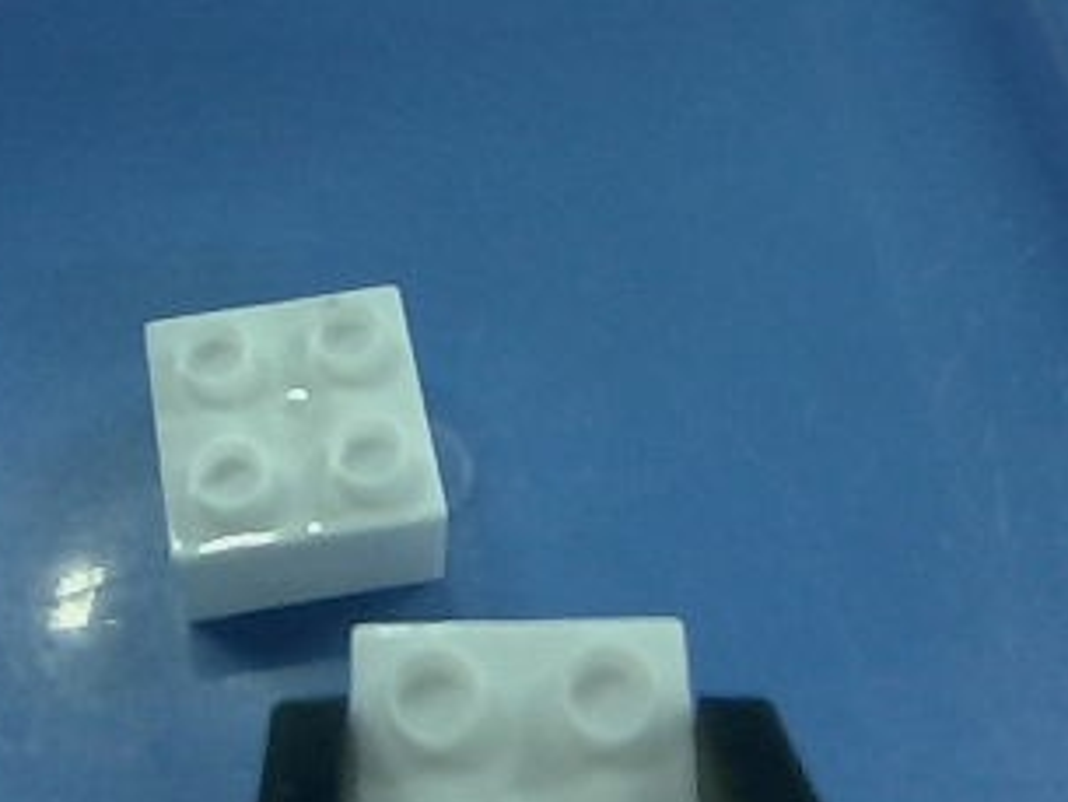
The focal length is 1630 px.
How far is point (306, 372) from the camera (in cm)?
19.6
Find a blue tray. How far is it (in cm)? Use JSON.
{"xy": [821, 57], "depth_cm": 25.2}
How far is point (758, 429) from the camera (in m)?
0.216
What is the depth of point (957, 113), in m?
0.246
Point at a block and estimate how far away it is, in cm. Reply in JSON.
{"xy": [292, 408], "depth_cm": 19.3}
